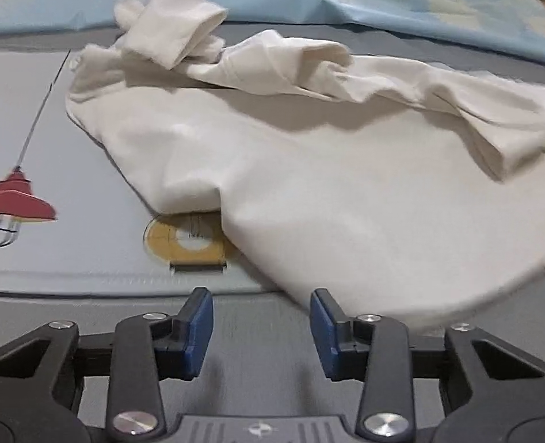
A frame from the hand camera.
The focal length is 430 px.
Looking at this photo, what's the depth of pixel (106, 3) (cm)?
47.7 centimetres.

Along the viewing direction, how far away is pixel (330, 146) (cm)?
33.9 centimetres.

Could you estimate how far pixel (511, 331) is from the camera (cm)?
26.8 centimetres.

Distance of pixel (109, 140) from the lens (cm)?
30.9 centimetres.

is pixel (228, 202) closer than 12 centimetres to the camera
No.

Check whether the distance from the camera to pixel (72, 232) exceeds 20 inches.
No.

